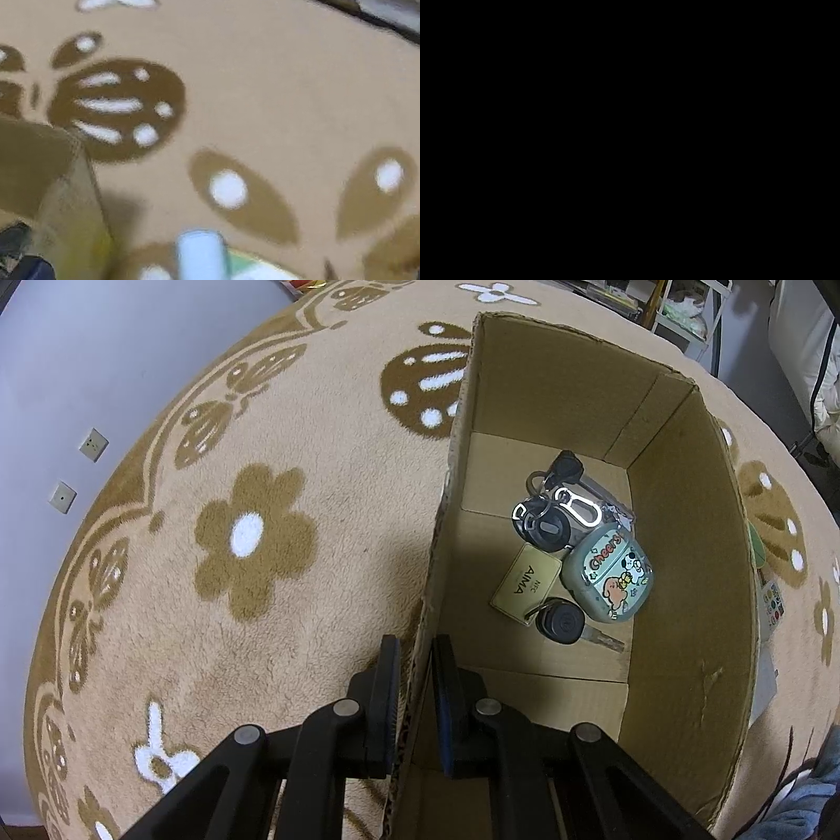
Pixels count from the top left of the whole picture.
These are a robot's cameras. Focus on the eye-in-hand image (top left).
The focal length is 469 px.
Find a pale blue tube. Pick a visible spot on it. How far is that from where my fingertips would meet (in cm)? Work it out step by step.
Where the fingertips would meet: pixel (238, 261), depth ≈ 12.9 cm
Pale blue tube: pixel (201, 266), depth ≈ 25.3 cm
Ahead = object depth − fingertip depth = 25.3 − 12.9 = 12.4 cm
Right of the fingertips ≈ -2.0 cm
Down from the fingertips ≈ 3.8 cm
Total distance = √(ahead² + right² + down²) = √(12.4² + (-2.0)² + 3.8²) = 13.1 cm
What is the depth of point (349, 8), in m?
1.128
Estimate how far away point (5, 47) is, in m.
0.408
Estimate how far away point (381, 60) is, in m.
0.432
